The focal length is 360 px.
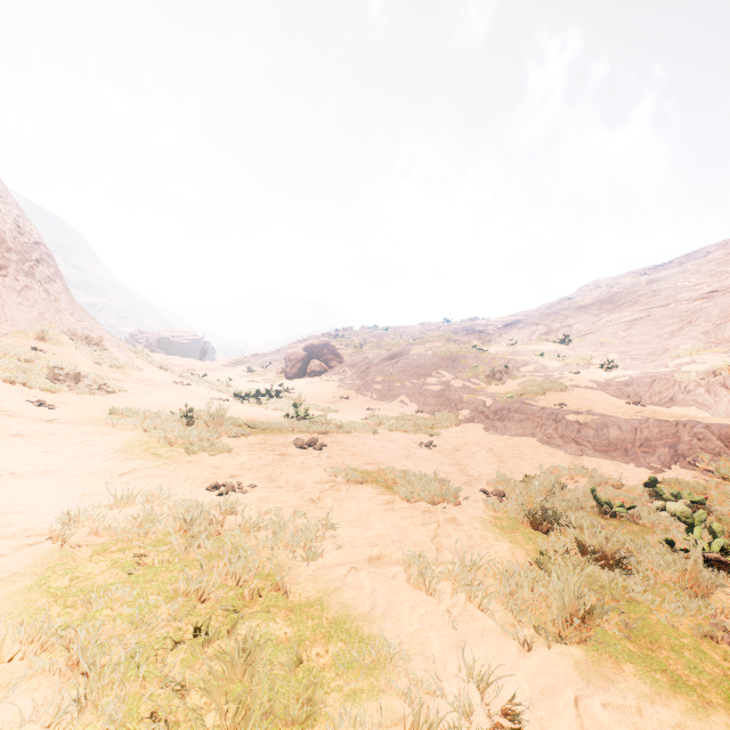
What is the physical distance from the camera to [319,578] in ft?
7.84

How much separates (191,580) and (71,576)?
0.65 m

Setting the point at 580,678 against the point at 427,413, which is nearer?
the point at 580,678

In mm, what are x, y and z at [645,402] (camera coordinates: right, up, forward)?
(8613, -1140, 11227)

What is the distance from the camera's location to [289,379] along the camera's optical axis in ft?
71.4

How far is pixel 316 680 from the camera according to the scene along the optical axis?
151cm

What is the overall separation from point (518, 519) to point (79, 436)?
226 inches

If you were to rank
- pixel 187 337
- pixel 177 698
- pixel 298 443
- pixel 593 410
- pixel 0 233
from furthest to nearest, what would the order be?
pixel 187 337
pixel 0 233
pixel 593 410
pixel 298 443
pixel 177 698

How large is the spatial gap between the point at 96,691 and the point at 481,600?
2.06m

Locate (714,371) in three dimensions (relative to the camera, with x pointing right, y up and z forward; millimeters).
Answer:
(9870, -177, 10305)

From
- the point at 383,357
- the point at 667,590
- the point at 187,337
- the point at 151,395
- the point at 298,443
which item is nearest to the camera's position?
the point at 667,590

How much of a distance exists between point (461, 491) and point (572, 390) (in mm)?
9987

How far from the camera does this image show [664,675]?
2014 mm

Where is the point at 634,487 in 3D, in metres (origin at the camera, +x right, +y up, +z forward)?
(5.05, -2.30, 6.83)

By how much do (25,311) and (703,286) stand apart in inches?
1246

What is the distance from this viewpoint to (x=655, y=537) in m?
4.21

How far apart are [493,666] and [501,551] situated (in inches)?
61.2

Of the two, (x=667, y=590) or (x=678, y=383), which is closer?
(x=667, y=590)

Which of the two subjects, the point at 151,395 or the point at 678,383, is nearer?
the point at 151,395

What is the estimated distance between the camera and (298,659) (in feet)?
5.49

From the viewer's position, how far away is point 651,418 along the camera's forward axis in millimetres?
9242

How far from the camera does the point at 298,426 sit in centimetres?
816

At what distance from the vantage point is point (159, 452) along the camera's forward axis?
4.70 meters
